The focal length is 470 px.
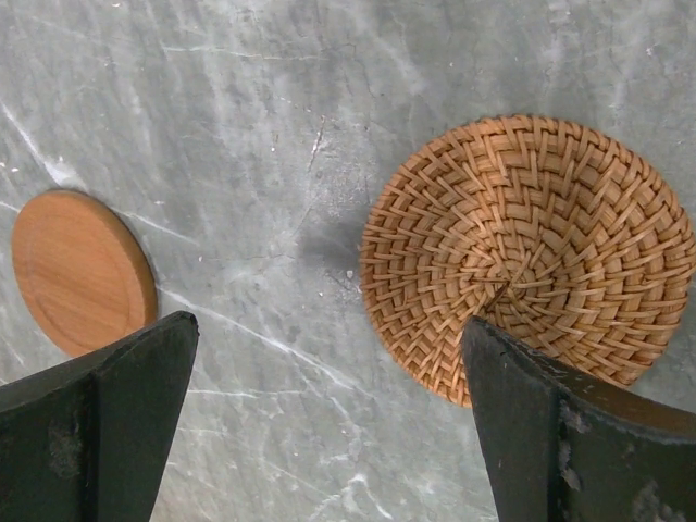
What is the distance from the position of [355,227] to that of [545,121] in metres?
0.069

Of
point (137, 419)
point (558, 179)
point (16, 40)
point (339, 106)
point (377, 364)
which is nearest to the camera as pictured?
point (137, 419)

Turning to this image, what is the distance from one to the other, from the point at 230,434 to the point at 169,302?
70mm

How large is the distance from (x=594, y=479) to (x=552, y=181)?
88 millimetres

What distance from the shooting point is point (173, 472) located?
0.827ft

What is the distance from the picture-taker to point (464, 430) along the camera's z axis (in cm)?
17.4

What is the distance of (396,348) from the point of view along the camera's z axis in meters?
0.168

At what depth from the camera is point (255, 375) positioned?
0.679ft

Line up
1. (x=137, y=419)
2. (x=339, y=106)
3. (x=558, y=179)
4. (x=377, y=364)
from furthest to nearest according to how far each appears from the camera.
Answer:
(x=377, y=364)
(x=339, y=106)
(x=558, y=179)
(x=137, y=419)

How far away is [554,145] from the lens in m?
0.130

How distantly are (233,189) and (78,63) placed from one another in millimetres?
86

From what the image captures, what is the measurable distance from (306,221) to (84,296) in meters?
0.128

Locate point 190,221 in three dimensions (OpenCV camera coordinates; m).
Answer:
(-0.065, -0.016, 0.194)

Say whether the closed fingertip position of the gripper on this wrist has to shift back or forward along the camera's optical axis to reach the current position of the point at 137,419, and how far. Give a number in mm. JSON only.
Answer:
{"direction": "back", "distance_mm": 42}

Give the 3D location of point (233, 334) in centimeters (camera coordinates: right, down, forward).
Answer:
(-5.0, 3.2, 20.5)

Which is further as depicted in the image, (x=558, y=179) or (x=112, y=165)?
(x=112, y=165)

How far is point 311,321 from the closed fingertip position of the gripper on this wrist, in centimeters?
3.8

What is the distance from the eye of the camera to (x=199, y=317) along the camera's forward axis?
0.209m

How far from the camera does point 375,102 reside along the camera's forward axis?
150 millimetres

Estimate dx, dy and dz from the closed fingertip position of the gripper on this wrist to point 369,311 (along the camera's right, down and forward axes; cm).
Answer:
(1.4, 0.0, 1.8)

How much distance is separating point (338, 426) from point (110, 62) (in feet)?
0.574

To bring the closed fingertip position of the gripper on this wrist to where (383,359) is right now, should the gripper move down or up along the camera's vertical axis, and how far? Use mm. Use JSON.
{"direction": "down", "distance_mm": 19}

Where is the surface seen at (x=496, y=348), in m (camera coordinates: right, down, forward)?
(0.036, 0.021, 0.114)

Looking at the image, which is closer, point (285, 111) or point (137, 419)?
point (137, 419)

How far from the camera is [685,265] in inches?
5.03

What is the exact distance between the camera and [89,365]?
96 mm

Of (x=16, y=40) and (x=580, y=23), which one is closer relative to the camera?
(x=580, y=23)
